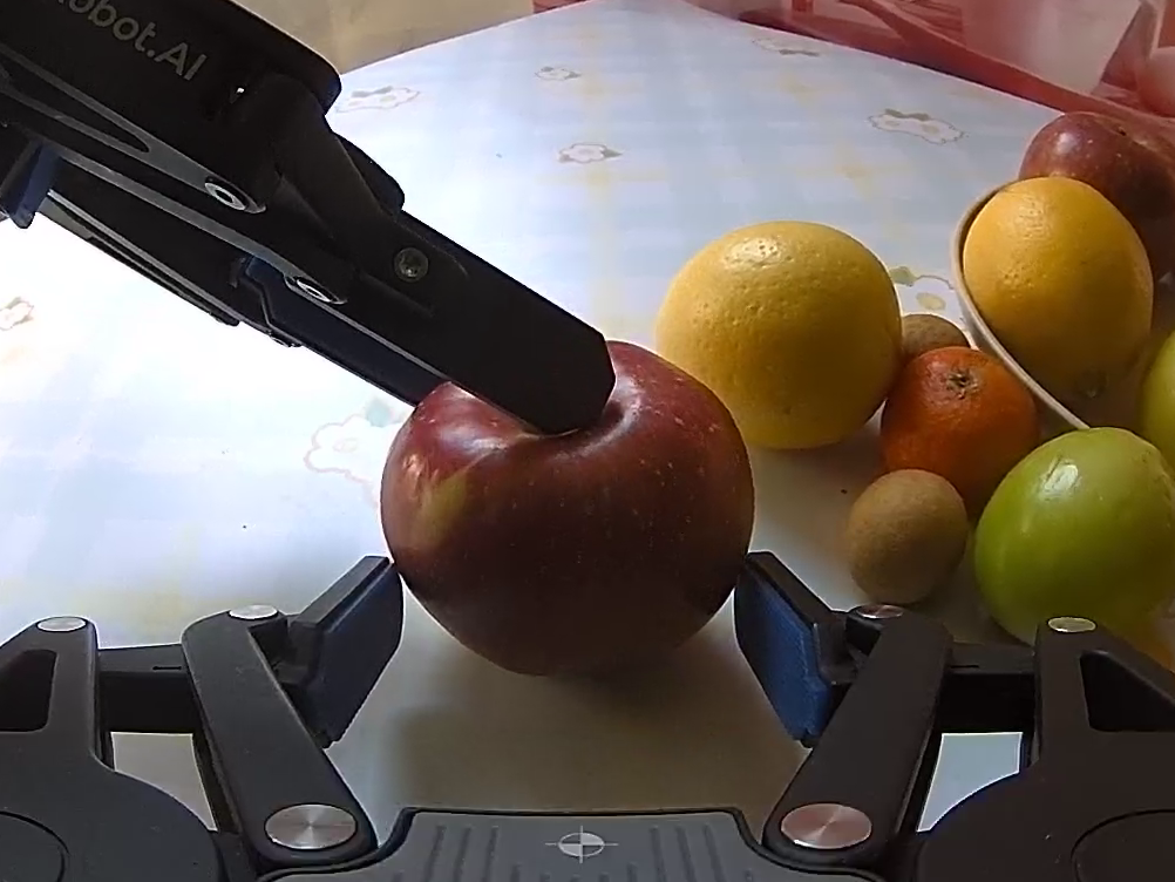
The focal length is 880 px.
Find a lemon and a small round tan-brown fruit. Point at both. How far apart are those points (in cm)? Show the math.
Lemon: pixel (783, 314), depth ≈ 19.2 cm
Small round tan-brown fruit: pixel (907, 527), depth ≈ 16.8 cm
Offset across the image ≈ 4.9 cm
Depth offset = 19.2 − 16.8 = 2.4 cm
Distance = √(offset across the image² + depth offset²) = √(4.9² + 2.4²) = 5.5 cm
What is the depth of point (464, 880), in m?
0.052
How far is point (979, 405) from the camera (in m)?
0.181
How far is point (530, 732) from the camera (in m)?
0.159
